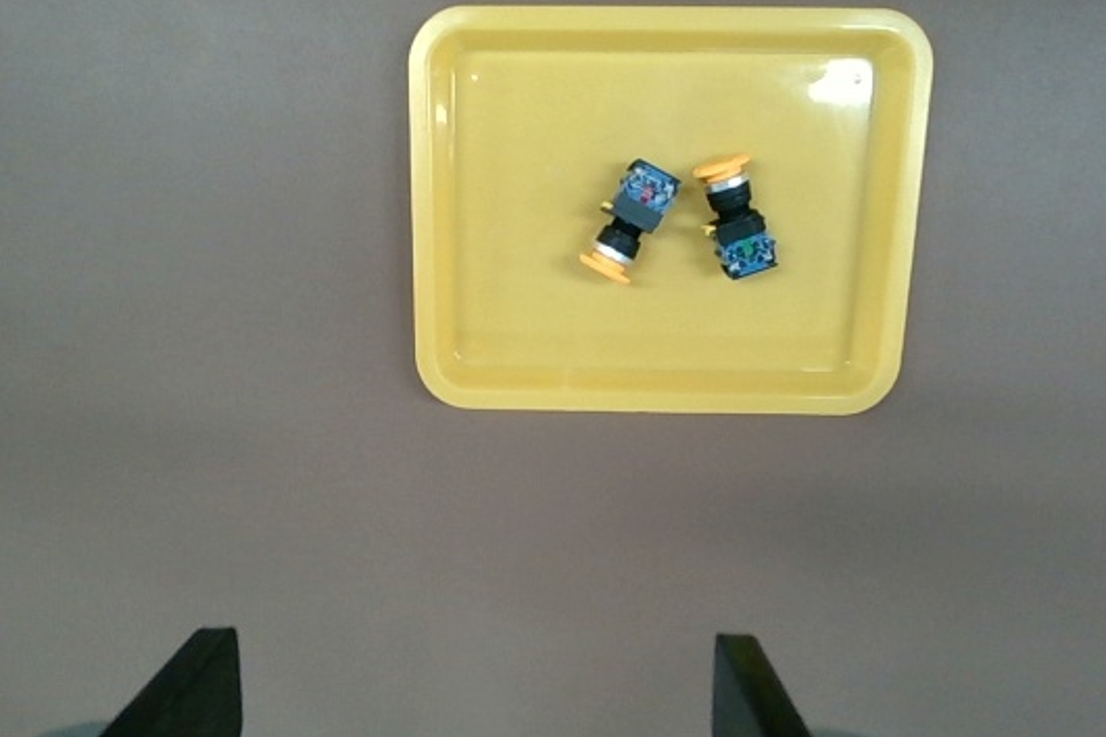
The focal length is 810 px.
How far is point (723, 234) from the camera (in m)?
0.533
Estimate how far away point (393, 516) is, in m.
0.618
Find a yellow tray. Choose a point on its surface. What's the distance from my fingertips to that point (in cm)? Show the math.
Where the fingertips would meet: at (484, 652), depth ~ 16.4 cm
Yellow tray: at (535, 99), depth ~ 54.7 cm
Ahead = object depth - fingertip depth = 54.7 - 16.4 = 38.3 cm
Right of the fingertips ~ 0.9 cm
Down from the fingertips ~ -23.5 cm
Distance = sqrt(ahead**2 + right**2 + down**2) = sqrt(38.3**2 + 0.9**2 + (-23.5)**2) = 44.9 cm
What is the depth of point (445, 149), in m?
0.551
